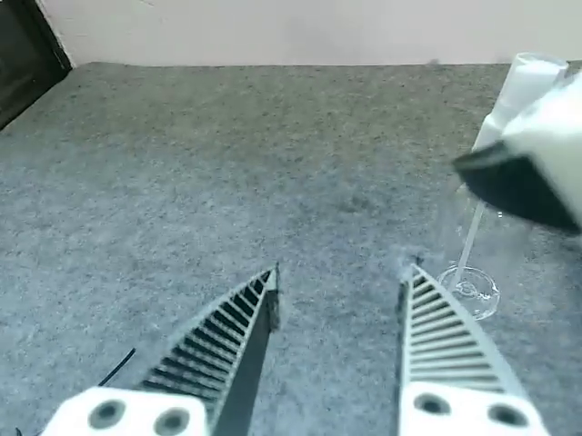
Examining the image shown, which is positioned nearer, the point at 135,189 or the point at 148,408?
the point at 148,408

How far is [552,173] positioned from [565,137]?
10mm

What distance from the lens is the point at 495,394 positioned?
76 millimetres

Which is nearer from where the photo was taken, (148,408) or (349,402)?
(148,408)

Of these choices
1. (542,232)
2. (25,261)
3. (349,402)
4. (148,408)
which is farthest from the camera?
(25,261)

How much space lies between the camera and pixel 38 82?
21.10 inches

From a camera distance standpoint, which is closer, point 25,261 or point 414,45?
point 25,261

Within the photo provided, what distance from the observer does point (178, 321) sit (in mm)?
266

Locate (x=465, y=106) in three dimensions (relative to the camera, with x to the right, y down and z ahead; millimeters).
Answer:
(154, -98, 364)

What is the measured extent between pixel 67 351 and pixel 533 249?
30.2 cm

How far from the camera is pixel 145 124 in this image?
0.431 metres

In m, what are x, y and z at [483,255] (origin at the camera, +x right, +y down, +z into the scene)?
(0.122, 0.024, 0.261)

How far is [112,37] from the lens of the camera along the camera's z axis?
0.514 metres

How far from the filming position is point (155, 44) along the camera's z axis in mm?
503

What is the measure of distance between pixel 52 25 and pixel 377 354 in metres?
0.564

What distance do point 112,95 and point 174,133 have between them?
0.133 metres

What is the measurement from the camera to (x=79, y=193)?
0.372 m

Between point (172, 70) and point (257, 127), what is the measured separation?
18.4 cm

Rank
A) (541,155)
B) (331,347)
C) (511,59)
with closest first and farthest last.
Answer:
(541,155) → (331,347) → (511,59)

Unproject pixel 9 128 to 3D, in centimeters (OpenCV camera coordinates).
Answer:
(-32.5, -10.3, 47.6)

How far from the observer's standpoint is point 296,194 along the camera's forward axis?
1.066 ft

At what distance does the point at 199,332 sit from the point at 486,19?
402 millimetres

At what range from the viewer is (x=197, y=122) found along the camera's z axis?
419 millimetres
